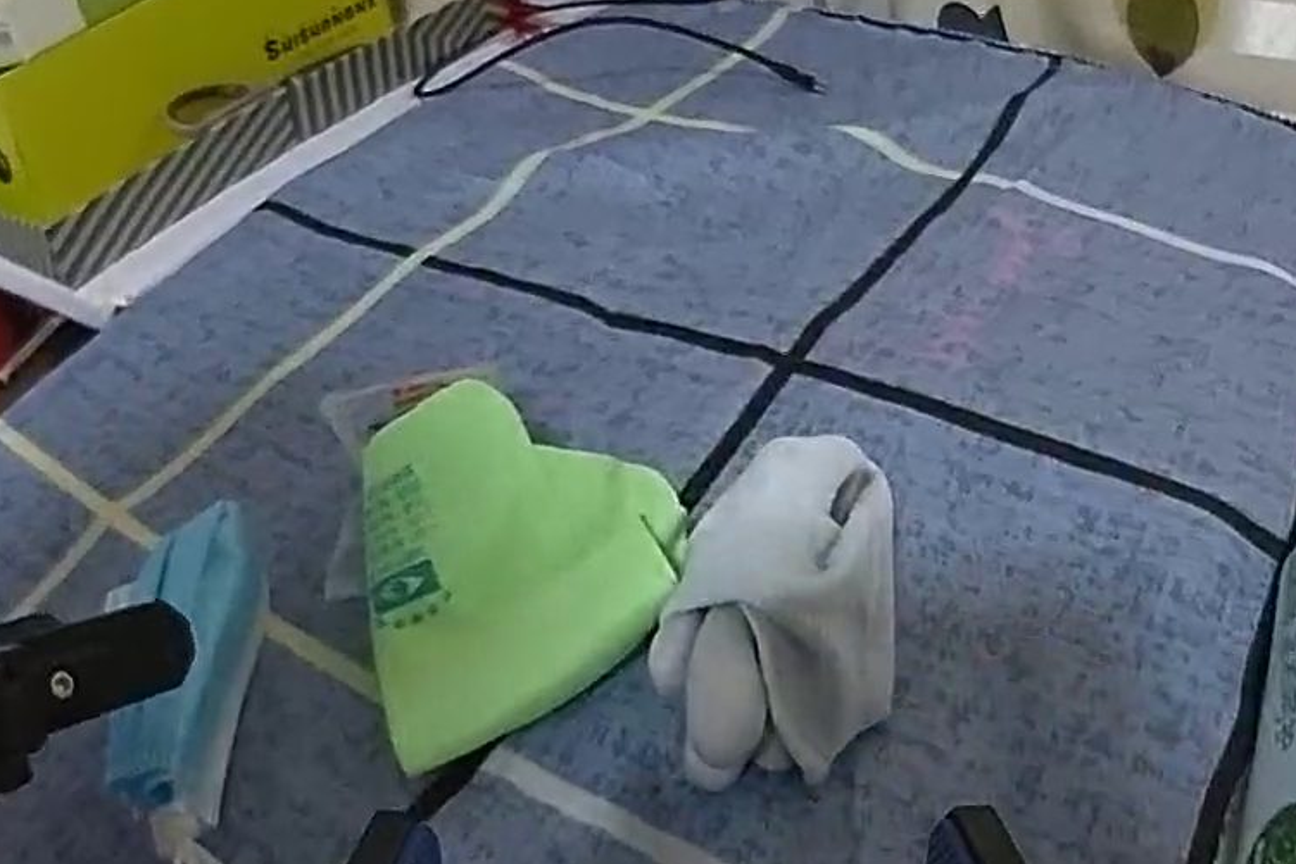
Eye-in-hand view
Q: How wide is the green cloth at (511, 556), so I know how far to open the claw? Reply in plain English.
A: A gripper closing on the green cloth at (511, 556) needs an opening of about 0.087 metres.
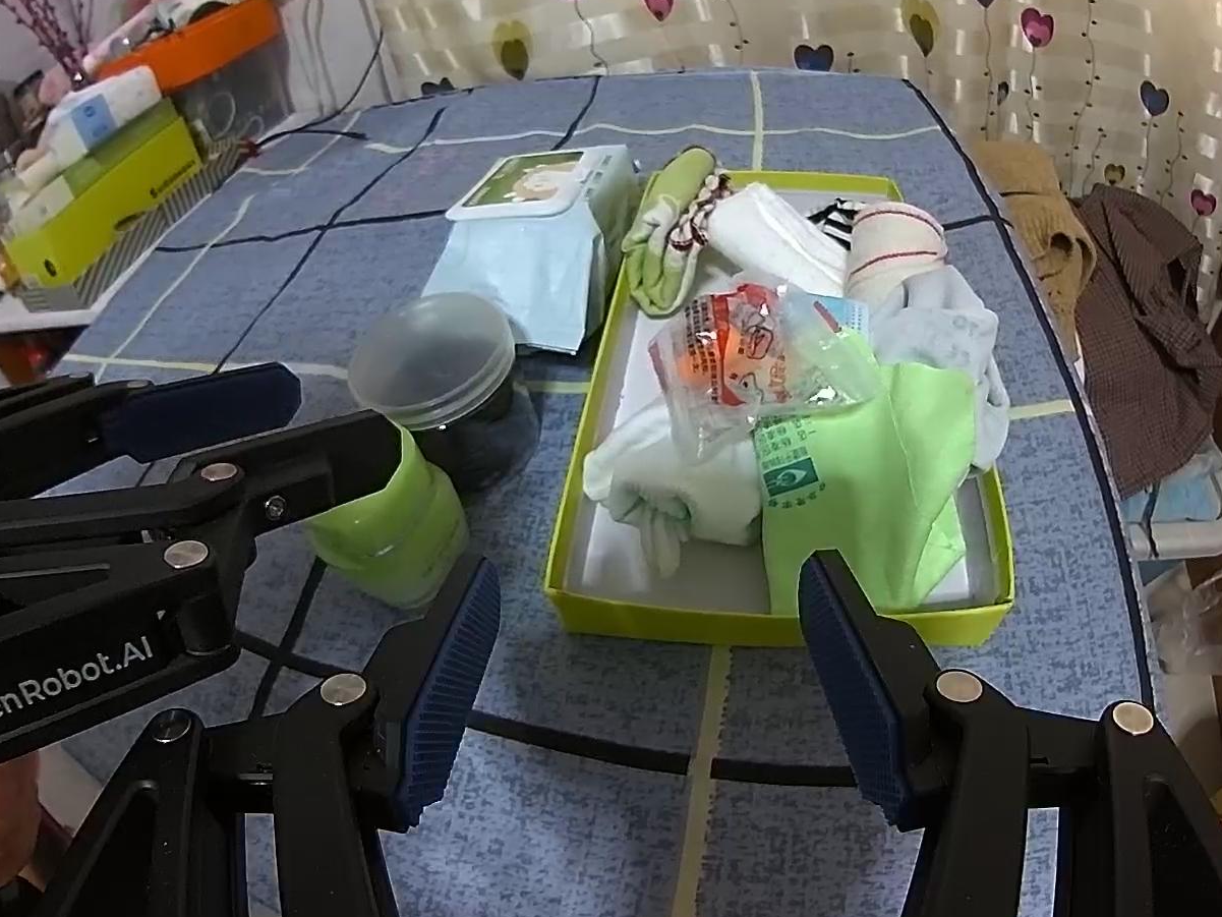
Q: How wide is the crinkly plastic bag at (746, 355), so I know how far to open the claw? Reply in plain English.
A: A gripper closing on the crinkly plastic bag at (746, 355) needs an opening of about 0.050 metres.
